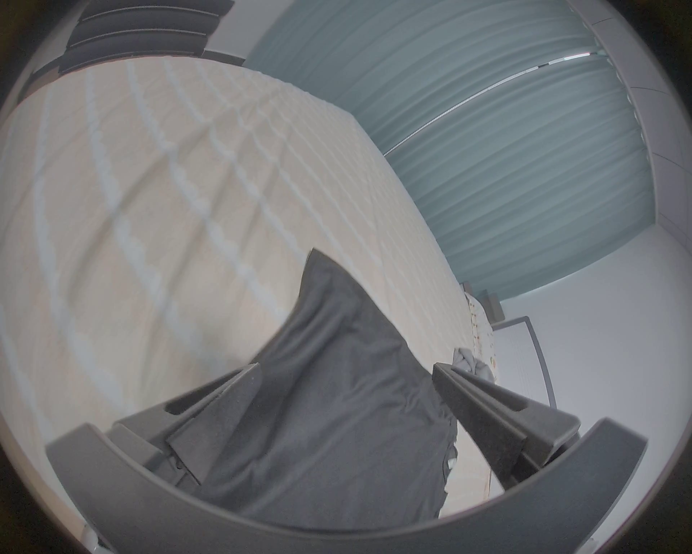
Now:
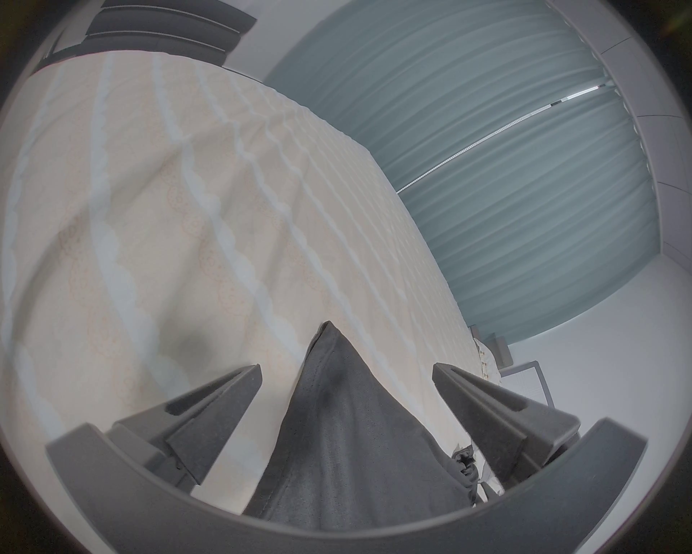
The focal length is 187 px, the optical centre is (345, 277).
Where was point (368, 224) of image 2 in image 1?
[343, 173]
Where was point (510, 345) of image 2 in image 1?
[502, 301]
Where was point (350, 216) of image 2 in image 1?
[326, 166]
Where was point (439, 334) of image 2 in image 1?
[415, 268]
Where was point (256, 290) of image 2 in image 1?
[259, 198]
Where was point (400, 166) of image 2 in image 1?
[386, 128]
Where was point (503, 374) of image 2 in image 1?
[494, 328]
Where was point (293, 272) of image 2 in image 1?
[281, 193]
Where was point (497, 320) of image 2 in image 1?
[487, 276]
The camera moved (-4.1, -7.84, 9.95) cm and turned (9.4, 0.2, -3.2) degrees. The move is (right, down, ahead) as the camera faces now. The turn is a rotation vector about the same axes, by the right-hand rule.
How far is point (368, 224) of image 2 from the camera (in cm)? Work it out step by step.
In image 1: (343, 173)
Lens distortion: too large to triangulate
Estimated depth ≈ 36.7 cm
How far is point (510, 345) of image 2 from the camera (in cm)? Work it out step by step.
In image 1: (502, 301)
Lens distortion: too large to triangulate
Estimated depth ≈ 137.4 cm
